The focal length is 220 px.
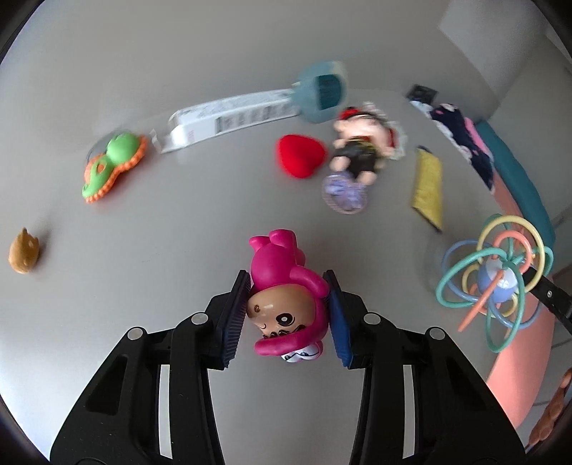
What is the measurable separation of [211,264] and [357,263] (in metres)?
0.12

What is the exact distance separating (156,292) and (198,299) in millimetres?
33

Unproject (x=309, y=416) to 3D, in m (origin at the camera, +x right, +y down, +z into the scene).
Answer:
(0.016, 0.134, 0.116)

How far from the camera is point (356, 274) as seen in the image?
0.17 metres

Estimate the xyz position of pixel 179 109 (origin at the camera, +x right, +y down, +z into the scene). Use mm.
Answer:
(-136, -152, 225)

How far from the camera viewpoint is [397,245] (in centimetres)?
19.8

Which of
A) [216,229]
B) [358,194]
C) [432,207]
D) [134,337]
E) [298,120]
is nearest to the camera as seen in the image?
[134,337]

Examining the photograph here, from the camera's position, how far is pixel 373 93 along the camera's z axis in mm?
365

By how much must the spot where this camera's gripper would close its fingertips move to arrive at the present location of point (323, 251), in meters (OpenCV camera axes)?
(0.030, -0.017, 0.048)

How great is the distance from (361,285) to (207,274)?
0.399ft

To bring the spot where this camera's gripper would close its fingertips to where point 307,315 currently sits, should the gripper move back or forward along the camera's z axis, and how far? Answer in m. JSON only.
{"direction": "back", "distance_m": 0.039}

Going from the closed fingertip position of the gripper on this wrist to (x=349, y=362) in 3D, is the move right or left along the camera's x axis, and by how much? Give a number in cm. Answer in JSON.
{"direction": "right", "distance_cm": 2.2}

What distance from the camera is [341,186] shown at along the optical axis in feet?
0.63

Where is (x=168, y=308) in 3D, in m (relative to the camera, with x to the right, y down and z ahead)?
(-0.083, 0.056, 0.133)

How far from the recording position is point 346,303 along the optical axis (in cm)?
8.7

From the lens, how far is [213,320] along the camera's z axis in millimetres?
78

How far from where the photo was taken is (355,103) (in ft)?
1.04

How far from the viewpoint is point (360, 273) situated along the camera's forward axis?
176 mm

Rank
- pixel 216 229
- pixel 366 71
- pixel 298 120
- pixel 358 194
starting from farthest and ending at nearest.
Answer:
pixel 366 71 → pixel 298 120 → pixel 358 194 → pixel 216 229

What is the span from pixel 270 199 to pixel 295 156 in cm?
4.4

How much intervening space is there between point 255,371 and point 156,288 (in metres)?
0.09

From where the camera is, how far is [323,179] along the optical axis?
21.4 centimetres

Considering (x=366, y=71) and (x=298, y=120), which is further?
(x=366, y=71)

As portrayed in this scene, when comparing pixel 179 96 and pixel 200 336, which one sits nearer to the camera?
pixel 200 336

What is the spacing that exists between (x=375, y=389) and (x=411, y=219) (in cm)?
21.5

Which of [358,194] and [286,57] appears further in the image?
[286,57]

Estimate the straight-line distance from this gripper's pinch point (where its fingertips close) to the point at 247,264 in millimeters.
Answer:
42
